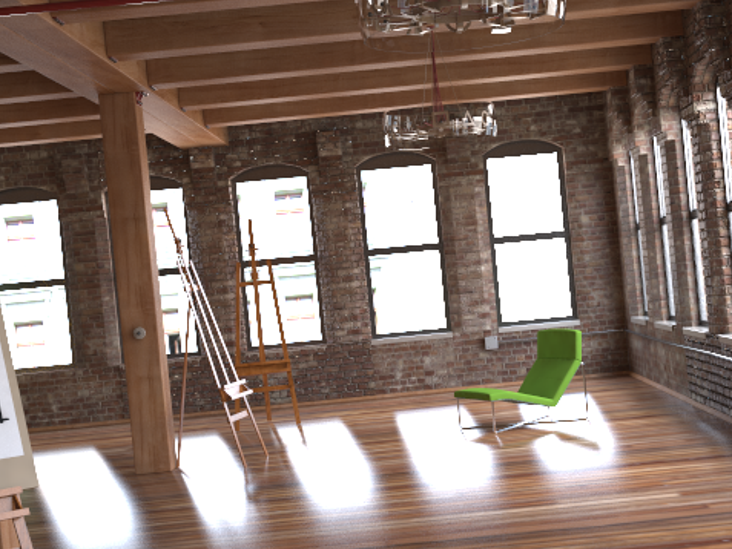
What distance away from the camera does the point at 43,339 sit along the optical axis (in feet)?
52.9

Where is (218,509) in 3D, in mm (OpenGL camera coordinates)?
(-954, -1530, -8865)

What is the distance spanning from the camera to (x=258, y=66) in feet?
36.2

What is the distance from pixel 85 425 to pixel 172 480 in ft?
18.7

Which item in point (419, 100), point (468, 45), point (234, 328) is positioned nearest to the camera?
point (468, 45)

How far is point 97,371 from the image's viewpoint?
52.4 ft

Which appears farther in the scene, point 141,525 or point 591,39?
point 591,39

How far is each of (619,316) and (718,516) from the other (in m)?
8.85

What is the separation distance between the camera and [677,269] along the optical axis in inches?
486

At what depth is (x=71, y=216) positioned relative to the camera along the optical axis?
16.0 meters

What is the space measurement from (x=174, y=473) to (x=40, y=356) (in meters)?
5.71

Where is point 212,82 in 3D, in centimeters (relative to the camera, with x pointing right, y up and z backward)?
(-125, 157, -1120)

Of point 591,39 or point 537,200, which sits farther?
point 537,200

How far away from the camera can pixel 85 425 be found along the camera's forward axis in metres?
15.9

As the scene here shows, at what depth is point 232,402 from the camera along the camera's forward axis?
15902 mm

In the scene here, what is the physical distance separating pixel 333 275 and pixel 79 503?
6492mm

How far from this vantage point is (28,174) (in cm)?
1594

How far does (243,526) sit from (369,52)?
4419 millimetres

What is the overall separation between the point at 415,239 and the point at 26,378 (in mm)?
4790

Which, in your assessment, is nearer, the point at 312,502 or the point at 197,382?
the point at 312,502

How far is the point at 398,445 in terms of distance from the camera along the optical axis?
443 inches

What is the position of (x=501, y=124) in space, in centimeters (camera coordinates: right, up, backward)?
(157, 174, -1574)

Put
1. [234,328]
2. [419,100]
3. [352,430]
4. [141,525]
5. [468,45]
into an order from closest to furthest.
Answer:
[468,45]
[141,525]
[352,430]
[419,100]
[234,328]
